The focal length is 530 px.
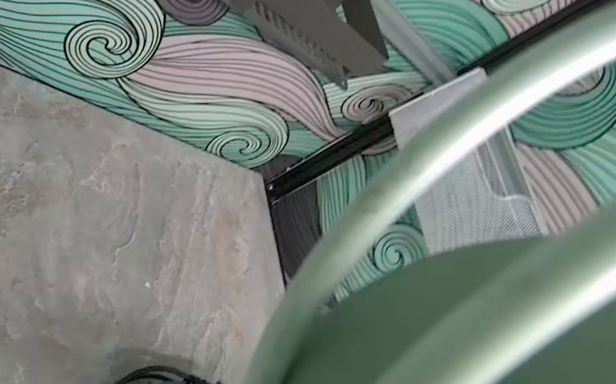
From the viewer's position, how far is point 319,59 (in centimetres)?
60.1

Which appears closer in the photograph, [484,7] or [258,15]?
[258,15]

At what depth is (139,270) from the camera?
0.699m

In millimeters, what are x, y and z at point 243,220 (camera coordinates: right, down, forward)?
(-123, 48, 939)

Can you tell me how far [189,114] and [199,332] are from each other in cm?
33.2

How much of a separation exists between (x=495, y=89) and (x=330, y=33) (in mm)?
498

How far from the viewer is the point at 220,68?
79.3 cm

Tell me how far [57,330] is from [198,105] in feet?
1.355

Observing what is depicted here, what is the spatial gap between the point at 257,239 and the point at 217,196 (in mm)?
109

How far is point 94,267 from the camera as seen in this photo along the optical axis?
640mm

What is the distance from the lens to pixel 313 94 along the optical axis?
35.56 inches

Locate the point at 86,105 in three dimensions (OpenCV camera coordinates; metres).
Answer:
(-0.325, -0.117, 0.730)

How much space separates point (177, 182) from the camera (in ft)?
2.742

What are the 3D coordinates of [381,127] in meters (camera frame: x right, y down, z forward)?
(0.125, -0.111, 0.995)

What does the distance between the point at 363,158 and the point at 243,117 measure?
24.7 cm

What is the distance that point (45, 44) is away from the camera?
66.1cm

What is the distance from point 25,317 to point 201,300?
0.907 ft

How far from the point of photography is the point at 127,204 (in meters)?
0.725

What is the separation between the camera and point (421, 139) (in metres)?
0.071
